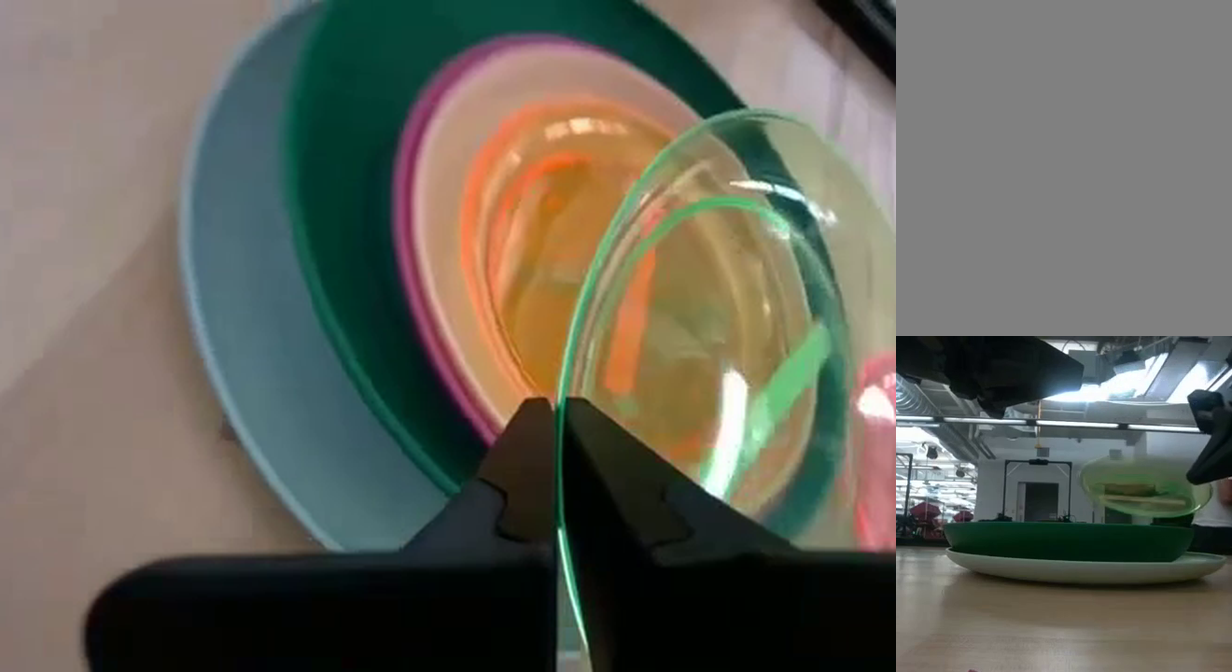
which of the pale blue plate at pixel (234,355) and the spot at pixel (805,51) does the camera see from farther away
A. the spot at pixel (805,51) B. the pale blue plate at pixel (234,355)
A. the spot at pixel (805,51)
Could you tell me how far apart the pale blue plate at pixel (234,355) and the spot at pixel (225,394) really are? Round it.
1 cm
Depth-wise, the spot at pixel (460,178) or the spot at pixel (225,394): which comes first?
A. the spot at pixel (460,178) B. the spot at pixel (225,394)
B. the spot at pixel (225,394)
For this image, determine the depth of the spot at pixel (779,327).
A. 9 cm B. 17 cm
B. 17 cm
What's the straight distance from the spot at pixel (402,366) over to the spot at pixel (460,178)?
A. 14 cm B. 6 cm
B. 6 cm
What's the depth to the spot at pixel (206,76)?
A. 84 cm B. 32 cm C. 52 cm D. 20 cm
D. 20 cm
how far between the spot at pixel (336,40) and the spot at pixel (805,51)
A. 42 cm B. 29 cm C. 60 cm
A. 42 cm
